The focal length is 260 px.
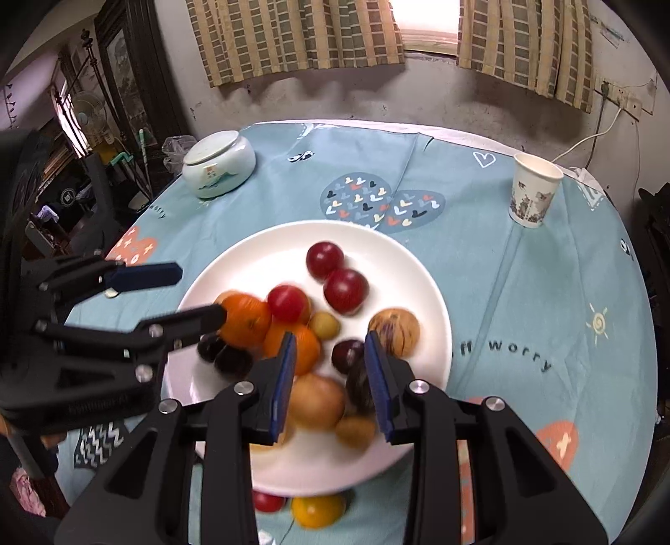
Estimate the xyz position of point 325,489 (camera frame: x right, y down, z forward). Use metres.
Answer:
(-0.004, 0.138, 0.123)

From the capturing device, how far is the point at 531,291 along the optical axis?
210mm

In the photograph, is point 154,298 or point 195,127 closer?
point 154,298

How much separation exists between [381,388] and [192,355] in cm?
21.0

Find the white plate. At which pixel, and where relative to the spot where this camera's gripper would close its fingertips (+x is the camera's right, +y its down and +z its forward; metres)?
[426,293], offset (0.077, -0.020, 0.074)

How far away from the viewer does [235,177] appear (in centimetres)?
38.1

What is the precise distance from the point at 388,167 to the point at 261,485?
41.4cm

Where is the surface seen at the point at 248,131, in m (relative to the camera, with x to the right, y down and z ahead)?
(-0.212, -0.363, 0.561)

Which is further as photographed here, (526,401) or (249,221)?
(249,221)

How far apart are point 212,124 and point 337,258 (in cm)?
142.7

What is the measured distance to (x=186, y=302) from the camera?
0.235 metres

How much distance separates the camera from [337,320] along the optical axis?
228 millimetres

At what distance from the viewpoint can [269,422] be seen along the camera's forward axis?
0.216 ft

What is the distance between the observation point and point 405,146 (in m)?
0.392

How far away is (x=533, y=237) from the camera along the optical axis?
0.248 metres

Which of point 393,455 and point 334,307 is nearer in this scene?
point 393,455

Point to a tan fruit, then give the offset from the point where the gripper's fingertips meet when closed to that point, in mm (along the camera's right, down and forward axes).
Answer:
(318, 401), offset (-11, 49, 29)

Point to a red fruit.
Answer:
(267, 501)

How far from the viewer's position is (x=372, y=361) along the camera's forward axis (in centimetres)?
9.8

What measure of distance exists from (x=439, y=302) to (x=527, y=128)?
90.9 cm
